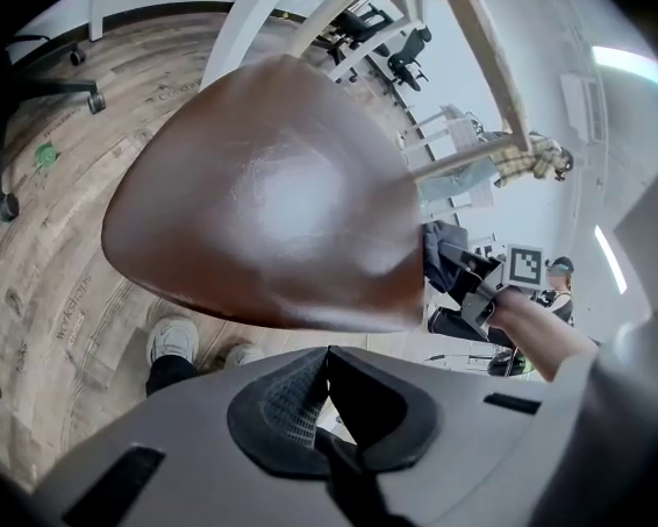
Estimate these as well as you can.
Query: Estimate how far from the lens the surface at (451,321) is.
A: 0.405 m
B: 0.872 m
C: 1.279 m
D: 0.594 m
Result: C: 1.279 m
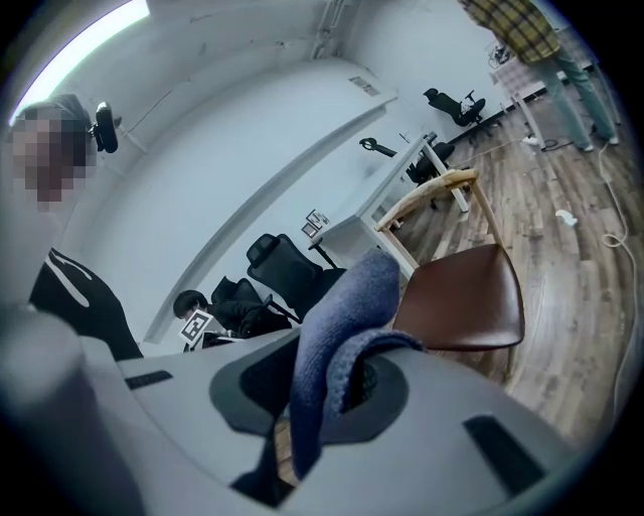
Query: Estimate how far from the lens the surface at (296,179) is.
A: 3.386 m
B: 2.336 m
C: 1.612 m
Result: C: 1.612 m
